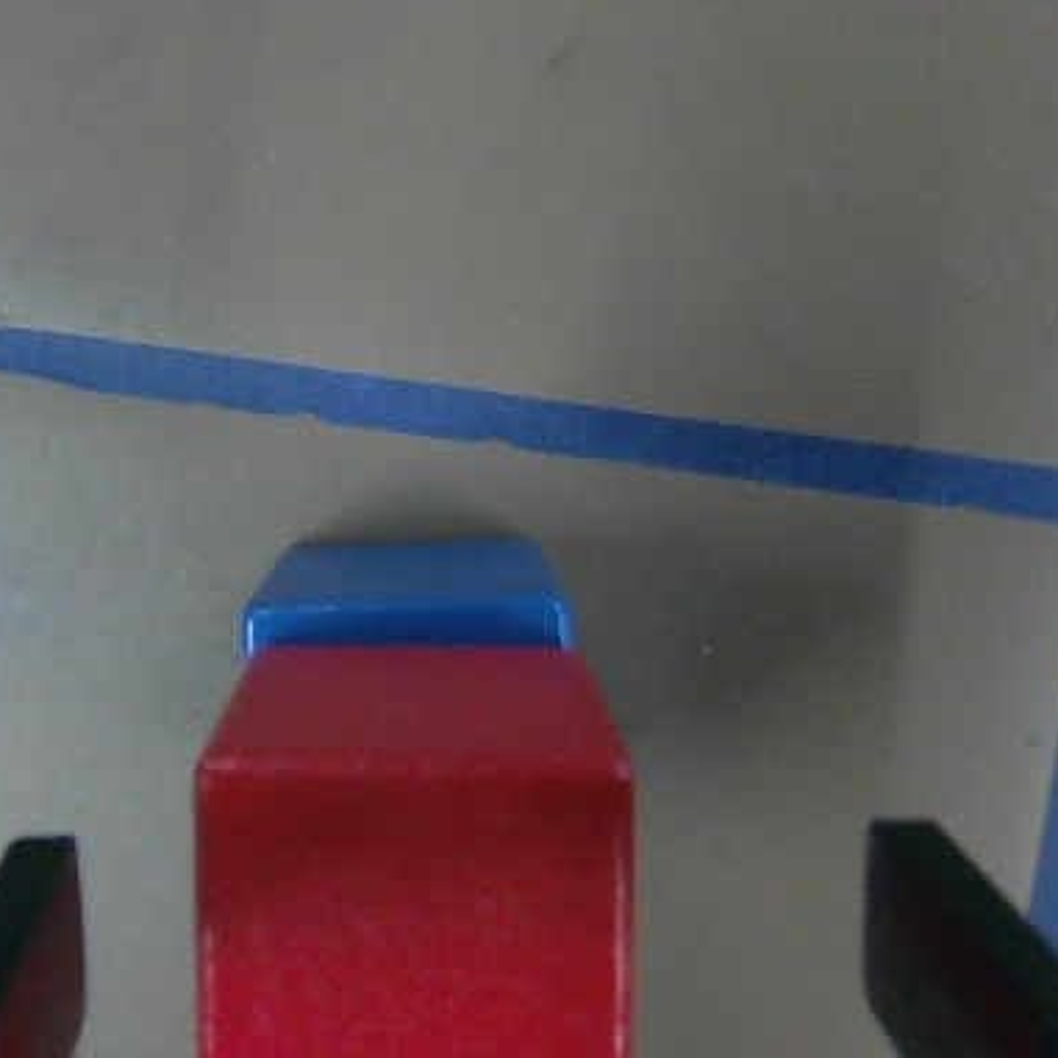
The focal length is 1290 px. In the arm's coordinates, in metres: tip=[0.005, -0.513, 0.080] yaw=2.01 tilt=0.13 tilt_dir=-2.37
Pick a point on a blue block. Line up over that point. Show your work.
Blue block: at (409, 590)
Going straight down, the gripper lands at: (464, 856)
Error right in the image ~ -0.006 m
Error up in the image ~ 0.027 m
Image right, in the arm's axes = (cos(yaw), sin(yaw)) = (cos(2.01), sin(2.01)) = (-0.425, 0.905)
Image up, in the arm's axes = (-sin(yaw), cos(yaw)) = (-0.905, -0.425)
Move = error right * image right + error up * image up = -0.006 * (-0.425, 0.905) + 0.027 * (-0.905, -0.425) = (-0.022, -0.017) m
Goal = tip + move = (0.005, -0.513) + (-0.022, -0.017) = (-0.017, -0.530) m
Distance to move = sqrt((-0.022)**2 + (-0.017)**2) = 0.028 m
Lined up before moving (within 0.02 m)? 0.028 >= 0.02, so no
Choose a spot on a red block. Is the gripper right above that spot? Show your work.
Red block: at (415, 881)
Going straight down, the gripper lands at: (464, 856)
Error right in the image ~ -0.006 m
Error up in the image ~ 0.002 m
Image right, in the arm's axes = (cos(yaw), sin(yaw)) = (cos(2.01), sin(2.01)) = (-0.425, 0.905)
Image up, in the arm's axes = (-sin(yaw), cos(yaw)) = (-0.905, -0.425)
Move = error right * image right + error up * image up = -0.006 * (-0.425, 0.905) + 0.002 * (-0.905, -0.425) = (0.001, -0.006) m
Goal = tip + move = (0.005, -0.513) + (0.001, -0.006) = (0.006, -0.519) m
Distance to move = sqrt(0.001**2 + (-0.006)**2) = 0.006 m
Lined up (within 0.02 m)? 0.006 < 0.02, so yes
